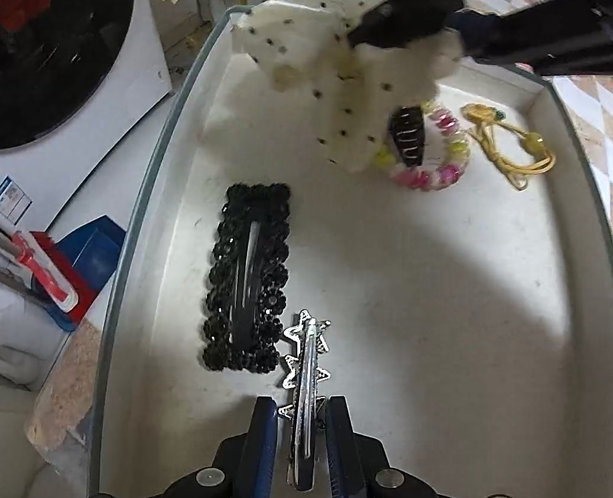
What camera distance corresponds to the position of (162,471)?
10.6cm

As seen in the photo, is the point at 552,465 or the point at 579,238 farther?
the point at 579,238

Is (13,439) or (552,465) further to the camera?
(13,439)

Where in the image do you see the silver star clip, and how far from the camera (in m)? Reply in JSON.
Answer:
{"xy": [305, 367], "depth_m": 0.123}

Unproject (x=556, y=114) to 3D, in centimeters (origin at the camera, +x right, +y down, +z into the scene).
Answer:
(15.5, -9.3, 18.0)

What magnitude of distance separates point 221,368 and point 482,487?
11.6 cm

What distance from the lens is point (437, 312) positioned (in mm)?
141

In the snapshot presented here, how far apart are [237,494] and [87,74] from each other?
82.9 cm

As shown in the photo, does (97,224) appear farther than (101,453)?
Yes

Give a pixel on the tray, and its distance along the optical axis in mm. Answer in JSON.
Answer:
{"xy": [587, 188], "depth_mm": 153}

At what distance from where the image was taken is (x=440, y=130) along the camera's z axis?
186 mm

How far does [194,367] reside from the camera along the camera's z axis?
0.12 metres

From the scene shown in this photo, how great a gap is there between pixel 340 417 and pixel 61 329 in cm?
75.6

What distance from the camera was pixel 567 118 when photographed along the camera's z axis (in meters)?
0.17

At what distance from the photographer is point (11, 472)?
44.1 cm

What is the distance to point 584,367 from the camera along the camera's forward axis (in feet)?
0.43

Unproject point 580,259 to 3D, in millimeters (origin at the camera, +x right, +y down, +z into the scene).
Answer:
(142, -2, 152)

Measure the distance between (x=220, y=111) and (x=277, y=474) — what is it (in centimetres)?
17.1

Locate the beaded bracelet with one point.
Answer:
(438, 171)

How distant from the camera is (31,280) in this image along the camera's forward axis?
52.9 centimetres
